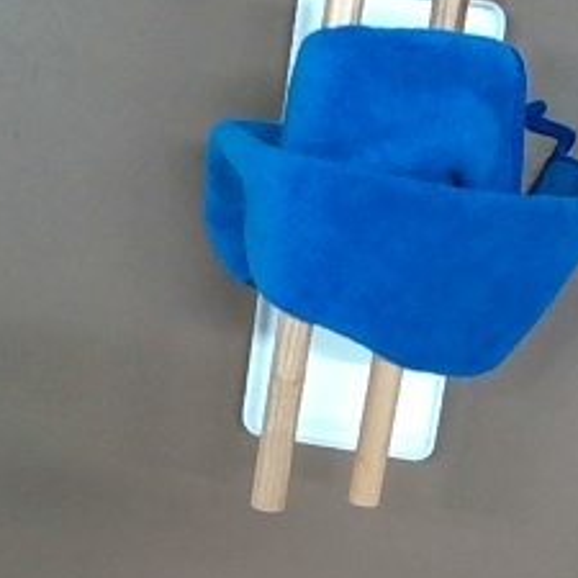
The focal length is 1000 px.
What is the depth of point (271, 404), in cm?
41.8
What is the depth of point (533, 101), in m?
0.509
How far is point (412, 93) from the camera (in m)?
0.391
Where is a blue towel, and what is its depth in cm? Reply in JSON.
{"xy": [376, 214], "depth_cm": 39.2}
